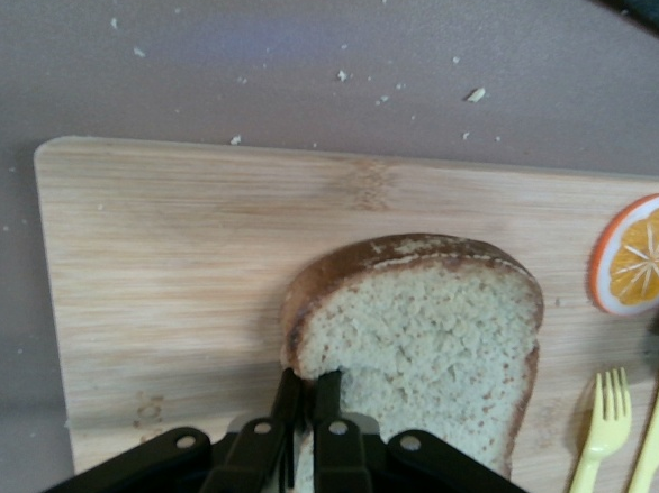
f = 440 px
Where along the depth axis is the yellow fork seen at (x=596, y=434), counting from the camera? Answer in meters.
It's 0.213 meters away.
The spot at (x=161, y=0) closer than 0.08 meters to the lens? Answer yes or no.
No
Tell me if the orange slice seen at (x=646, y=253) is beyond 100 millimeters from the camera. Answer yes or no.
Yes
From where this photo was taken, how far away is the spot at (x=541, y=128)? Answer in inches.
The camera is 6.7 inches from the spot at (x=541, y=128).
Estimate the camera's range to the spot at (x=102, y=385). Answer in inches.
The camera is 5.9 inches from the spot at (x=102, y=385).
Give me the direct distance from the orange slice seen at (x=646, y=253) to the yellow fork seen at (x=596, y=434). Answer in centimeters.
That's roughly 9.5 centimeters.
